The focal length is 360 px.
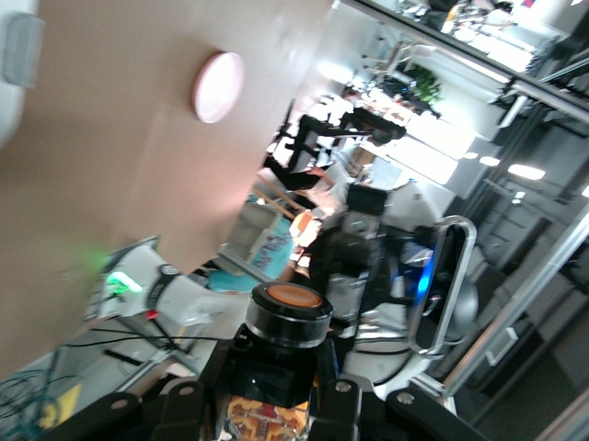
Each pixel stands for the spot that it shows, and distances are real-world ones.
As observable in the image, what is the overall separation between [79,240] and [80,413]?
29.88 inches

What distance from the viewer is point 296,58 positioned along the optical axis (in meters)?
1.283

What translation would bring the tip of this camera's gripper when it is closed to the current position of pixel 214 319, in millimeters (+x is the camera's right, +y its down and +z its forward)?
(-204, 185, 763)

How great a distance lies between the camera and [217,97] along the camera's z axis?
0.928m

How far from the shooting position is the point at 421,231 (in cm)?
30.4

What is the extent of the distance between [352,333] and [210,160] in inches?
36.60

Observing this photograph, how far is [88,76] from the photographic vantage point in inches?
22.32

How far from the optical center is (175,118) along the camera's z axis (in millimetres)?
829

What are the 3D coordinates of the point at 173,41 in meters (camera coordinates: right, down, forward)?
(-0.243, -0.359, 0.694)

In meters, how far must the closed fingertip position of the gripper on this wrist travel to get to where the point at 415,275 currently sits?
0.180

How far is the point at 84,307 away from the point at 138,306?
13.1cm

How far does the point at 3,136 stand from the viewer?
35.7 centimetres

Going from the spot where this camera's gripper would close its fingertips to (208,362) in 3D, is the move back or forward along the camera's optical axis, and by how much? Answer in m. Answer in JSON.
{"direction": "back", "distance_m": 0.024}

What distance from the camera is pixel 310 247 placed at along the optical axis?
0.966 ft

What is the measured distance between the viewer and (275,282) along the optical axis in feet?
0.576

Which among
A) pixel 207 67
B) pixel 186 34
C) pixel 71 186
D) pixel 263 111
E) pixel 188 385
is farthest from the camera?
pixel 263 111

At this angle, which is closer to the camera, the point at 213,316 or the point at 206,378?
the point at 206,378

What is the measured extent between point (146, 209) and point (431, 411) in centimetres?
92.9

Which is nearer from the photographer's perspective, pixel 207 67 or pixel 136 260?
pixel 207 67

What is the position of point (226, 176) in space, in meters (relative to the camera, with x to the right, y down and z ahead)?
(-0.254, -0.172, 1.288)

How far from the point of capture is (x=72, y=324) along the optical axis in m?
0.890

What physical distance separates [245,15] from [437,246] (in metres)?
0.807

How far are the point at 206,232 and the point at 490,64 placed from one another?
49.61 inches

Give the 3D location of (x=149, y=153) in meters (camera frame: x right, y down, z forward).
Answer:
(-0.338, -0.162, 0.813)

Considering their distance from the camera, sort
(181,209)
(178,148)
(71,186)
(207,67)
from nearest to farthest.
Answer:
1. (71,186)
2. (207,67)
3. (178,148)
4. (181,209)

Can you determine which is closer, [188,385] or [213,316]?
[188,385]

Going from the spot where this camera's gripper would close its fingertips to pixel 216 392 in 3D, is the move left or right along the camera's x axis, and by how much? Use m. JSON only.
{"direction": "left", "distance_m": 0.019}
